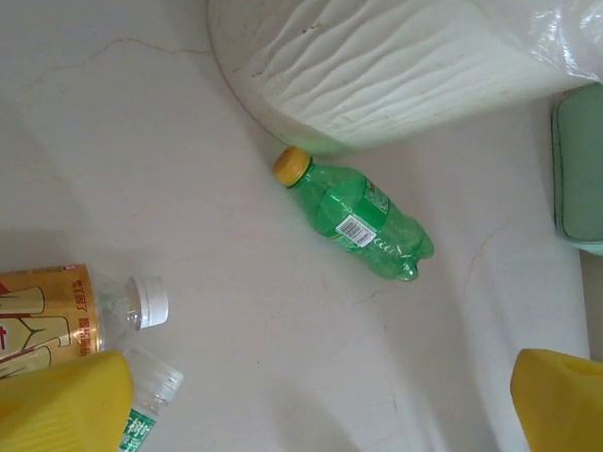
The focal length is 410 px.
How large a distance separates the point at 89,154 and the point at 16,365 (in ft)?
0.45

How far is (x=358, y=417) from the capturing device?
36.8 centimetres

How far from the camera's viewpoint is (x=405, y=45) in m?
0.21

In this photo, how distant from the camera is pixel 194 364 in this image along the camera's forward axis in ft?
0.97

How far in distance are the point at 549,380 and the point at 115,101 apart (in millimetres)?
301

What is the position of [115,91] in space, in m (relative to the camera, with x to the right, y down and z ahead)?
(-0.131, -0.095, 0.289)

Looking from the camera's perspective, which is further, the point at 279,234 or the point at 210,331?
the point at 279,234

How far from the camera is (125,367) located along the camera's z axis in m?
0.09

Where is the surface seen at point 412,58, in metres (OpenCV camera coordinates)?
(0.059, -0.090, 0.214)

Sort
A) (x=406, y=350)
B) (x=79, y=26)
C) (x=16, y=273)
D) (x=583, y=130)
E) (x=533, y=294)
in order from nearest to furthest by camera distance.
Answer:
(x=16, y=273) → (x=79, y=26) → (x=406, y=350) → (x=533, y=294) → (x=583, y=130)

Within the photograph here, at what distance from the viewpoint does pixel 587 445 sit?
0.07m

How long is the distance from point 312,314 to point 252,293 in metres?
0.06

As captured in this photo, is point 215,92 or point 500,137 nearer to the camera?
point 215,92

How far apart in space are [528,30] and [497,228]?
1.337ft

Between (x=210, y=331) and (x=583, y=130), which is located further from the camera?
(x=583, y=130)

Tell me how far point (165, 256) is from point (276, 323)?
0.10 meters

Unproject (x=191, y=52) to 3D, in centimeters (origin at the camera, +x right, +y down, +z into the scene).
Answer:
(-8.8, -13.8, 32.4)

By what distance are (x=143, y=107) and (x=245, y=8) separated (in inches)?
3.98

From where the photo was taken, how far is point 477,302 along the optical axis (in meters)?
0.48

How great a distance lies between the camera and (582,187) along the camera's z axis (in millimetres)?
586

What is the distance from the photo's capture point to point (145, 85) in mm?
301

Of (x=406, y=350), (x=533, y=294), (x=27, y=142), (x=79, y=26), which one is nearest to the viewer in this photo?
(x=27, y=142)

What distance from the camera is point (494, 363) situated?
48.6 centimetres
